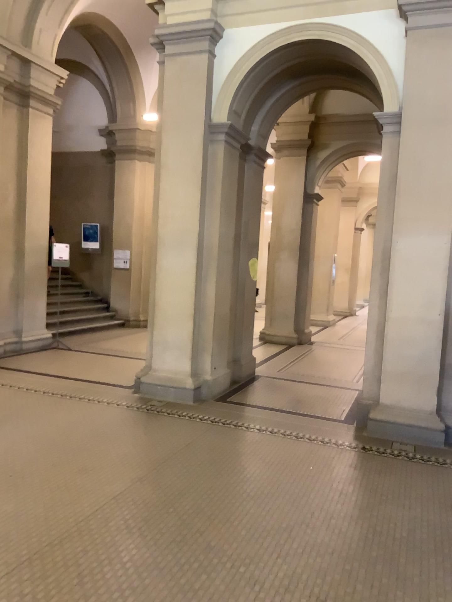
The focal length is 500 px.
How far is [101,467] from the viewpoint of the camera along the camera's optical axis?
3.80m

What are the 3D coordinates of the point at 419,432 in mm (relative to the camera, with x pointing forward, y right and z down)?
(4641, 1783, 1273)

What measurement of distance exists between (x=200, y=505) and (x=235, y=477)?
1.72ft

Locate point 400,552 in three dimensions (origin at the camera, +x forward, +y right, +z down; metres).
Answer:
(2.91, 1.01, 1.49)

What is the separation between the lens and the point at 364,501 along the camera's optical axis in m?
3.52

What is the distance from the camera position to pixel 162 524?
3.05m

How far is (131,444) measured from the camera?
430cm

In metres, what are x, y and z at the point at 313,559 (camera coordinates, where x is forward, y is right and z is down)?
(2.79, 0.49, 1.47)

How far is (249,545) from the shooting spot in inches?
114

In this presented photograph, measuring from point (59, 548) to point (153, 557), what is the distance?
519 millimetres

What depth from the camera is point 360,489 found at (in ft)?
12.1

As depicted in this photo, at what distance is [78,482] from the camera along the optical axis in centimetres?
355

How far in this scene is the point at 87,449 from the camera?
13.6 feet

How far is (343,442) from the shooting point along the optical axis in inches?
181
